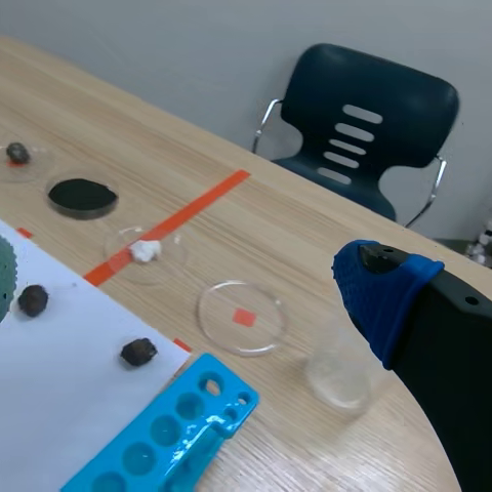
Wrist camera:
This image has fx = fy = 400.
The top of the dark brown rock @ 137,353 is 2 centimeters above the tabletop.
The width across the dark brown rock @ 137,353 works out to 3 centimeters.
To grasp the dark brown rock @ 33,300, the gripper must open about 3 centimeters.
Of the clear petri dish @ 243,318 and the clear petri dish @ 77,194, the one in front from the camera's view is the clear petri dish @ 243,318.
